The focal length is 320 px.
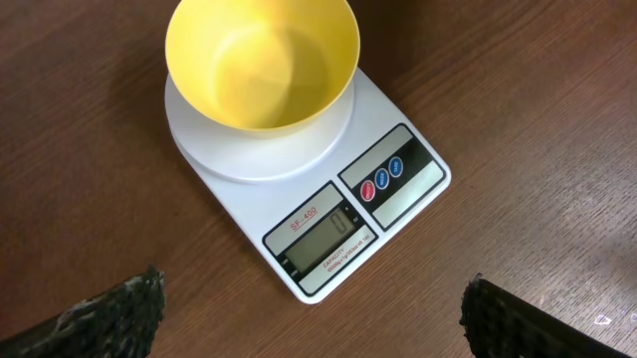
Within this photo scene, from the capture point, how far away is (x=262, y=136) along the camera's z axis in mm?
204

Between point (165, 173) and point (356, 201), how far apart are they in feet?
0.518

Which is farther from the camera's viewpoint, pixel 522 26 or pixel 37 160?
pixel 522 26

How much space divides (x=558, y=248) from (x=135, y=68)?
390 millimetres

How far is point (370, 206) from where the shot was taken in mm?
243

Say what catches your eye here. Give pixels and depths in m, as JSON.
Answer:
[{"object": "pale-yellow bowl", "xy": [261, 60], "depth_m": 0.244}, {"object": "scale", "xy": [387, 224], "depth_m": 0.243}]

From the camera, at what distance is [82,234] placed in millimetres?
254

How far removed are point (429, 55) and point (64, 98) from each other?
32.6 centimetres

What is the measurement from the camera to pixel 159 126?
27.5 cm

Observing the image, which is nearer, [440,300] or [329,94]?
[329,94]

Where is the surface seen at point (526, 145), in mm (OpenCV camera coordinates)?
(177, -29, 275)

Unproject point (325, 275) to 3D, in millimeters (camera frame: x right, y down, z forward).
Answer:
(5, 70, 234)

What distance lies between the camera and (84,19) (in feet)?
0.978

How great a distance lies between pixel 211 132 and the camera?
234mm

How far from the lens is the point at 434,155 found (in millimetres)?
253

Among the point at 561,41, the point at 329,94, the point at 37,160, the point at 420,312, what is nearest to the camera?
the point at 329,94

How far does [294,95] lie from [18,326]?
0.876 feet

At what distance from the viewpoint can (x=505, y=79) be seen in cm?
28.8
